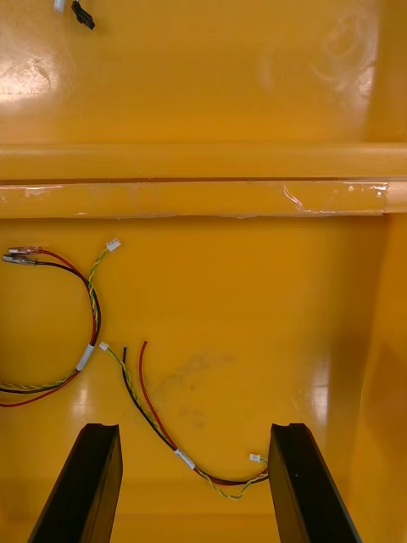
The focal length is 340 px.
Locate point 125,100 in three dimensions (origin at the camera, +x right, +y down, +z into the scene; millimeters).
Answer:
(-43, -102, 199)

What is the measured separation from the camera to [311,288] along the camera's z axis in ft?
0.77

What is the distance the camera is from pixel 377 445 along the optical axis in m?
0.24

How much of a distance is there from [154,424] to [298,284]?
0.513 feet

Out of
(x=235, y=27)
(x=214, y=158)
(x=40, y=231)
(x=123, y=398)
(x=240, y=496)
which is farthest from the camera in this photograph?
(x=240, y=496)

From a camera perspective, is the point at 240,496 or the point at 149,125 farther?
the point at 240,496

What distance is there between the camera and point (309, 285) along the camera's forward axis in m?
0.23

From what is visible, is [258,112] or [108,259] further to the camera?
[108,259]

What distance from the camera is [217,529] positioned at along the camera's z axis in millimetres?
287

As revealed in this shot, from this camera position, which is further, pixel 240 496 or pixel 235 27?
pixel 240 496

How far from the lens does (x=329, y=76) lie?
19.6cm

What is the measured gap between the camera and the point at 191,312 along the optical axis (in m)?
0.24

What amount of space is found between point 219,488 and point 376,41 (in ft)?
1.12

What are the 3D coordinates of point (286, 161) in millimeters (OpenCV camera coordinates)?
(40, -49, 148)

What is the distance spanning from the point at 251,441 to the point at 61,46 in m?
0.30

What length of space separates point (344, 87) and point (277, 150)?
3.60 inches

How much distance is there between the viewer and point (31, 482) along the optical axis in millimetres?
282

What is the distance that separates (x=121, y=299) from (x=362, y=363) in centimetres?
18.5

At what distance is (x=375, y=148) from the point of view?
0.15 metres

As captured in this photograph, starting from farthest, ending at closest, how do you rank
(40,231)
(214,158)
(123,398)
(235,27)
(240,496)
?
(240,496)
(123,398)
(40,231)
(235,27)
(214,158)

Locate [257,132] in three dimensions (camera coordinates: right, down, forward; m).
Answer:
(0.037, -0.085, 0.204)

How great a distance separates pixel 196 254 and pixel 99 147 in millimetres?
99

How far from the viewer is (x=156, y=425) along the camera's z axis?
0.27 meters
